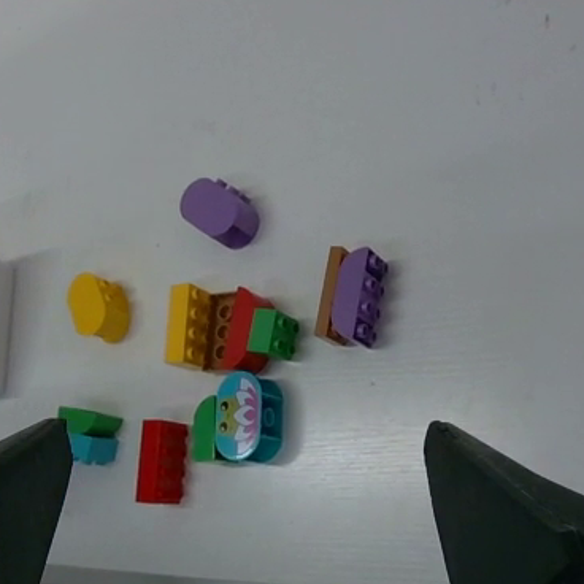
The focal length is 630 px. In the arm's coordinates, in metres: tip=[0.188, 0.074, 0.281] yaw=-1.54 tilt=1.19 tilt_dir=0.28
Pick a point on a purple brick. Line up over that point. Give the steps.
Purple brick: pixel (215, 208)
Going straight down, the gripper lands at: (503, 482)
Gap right in the picture ≈ -0.190 m
Gap up in the picture ≈ 0.212 m
Picture right, in the arm's axes = (cos(yaw), sin(yaw)) = (cos(-1.54), sin(-1.54)) = (0.031, -1.000)
Picture up, in the arm's axes = (-sin(yaw), cos(yaw)) = (1.000, 0.031)
Move = gap right × picture right + gap up × picture up = -0.190 × (0.031, -1.000) + 0.212 × (1.000, 0.031) = (0.206, 0.197) m
New position = tip + move = (0.188, 0.074) + (0.206, 0.197) = (0.394, 0.271) m
Length of the move = √(0.206² + 0.197²) = 0.285 m
Lined up before moving (within 0.02 m)? 0.285 ≥ 0.02, so no
